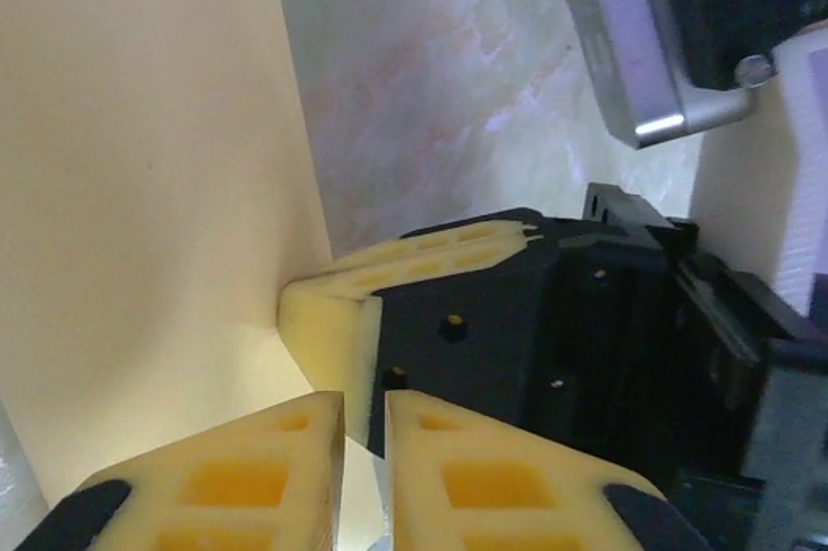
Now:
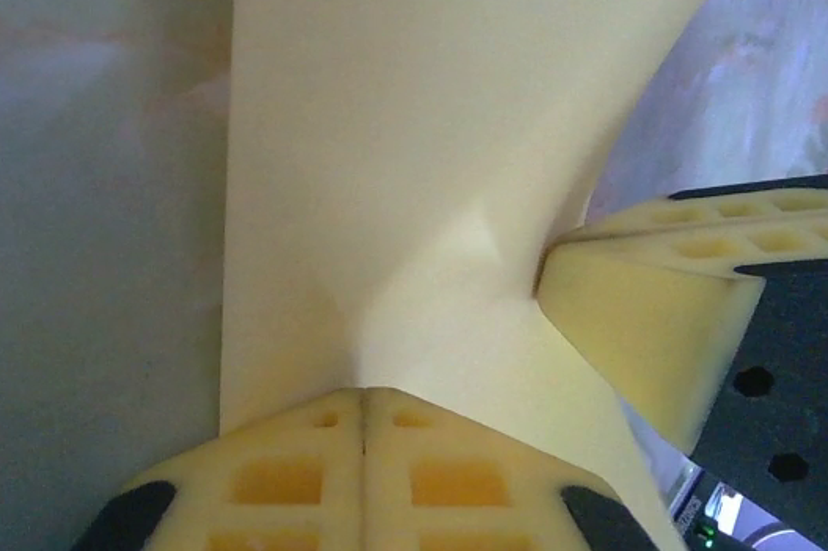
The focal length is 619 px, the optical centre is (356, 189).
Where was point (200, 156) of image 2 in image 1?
out of view
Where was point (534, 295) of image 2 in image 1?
[281, 327]
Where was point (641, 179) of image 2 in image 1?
[410, 221]
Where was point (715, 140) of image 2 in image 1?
[519, 178]
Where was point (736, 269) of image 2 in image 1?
[373, 292]
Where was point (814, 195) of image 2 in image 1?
[492, 226]
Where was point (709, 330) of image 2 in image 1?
[355, 341]
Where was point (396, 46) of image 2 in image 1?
[44, 153]
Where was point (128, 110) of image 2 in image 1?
out of view
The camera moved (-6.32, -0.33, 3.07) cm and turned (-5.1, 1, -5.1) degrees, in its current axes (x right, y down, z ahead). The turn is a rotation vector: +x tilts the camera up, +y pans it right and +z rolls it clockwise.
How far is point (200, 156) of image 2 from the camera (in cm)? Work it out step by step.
Same point in image 1: out of view, so can't triangulate
Depth by eye ~ 6.4 cm
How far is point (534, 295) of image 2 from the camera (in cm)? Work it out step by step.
Same point in image 1: (281, 327)
Lens distortion: small
Corrected for the turn = (281, 327) rotated by (5.1, -1, 5.1) degrees = (262, 263)
Parallax in x = 262 - 534 = -272 px
Pixels from centre = 262 - 356 = -94 px
Depth = (focal length * move right - pixels from centre * move ahead) / parallax = (619 * (-6.32) - (-94) * 3.07) / (-272) = (-3912.08 - (-288.58)) / (-272) = -3623.5 / (-272) = 13.3 cm
